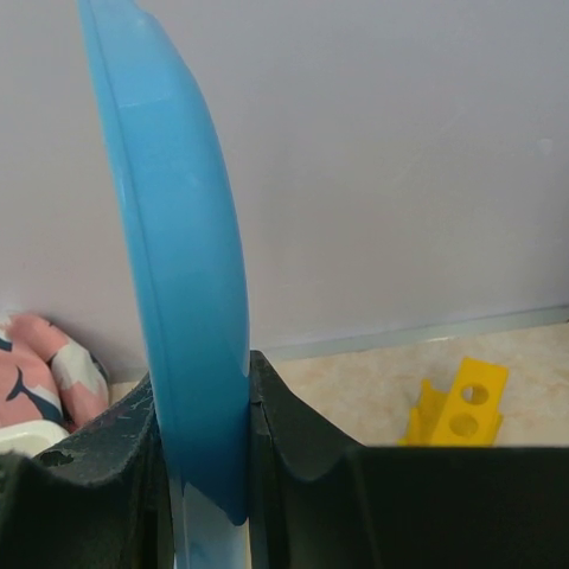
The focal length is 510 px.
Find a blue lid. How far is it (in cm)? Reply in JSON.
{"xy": [166, 160], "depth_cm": 8.4}
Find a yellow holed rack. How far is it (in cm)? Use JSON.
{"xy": [455, 417], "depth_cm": 43.1}
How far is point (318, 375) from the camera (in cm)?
60.2
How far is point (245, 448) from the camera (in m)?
0.08
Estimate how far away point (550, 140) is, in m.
0.45
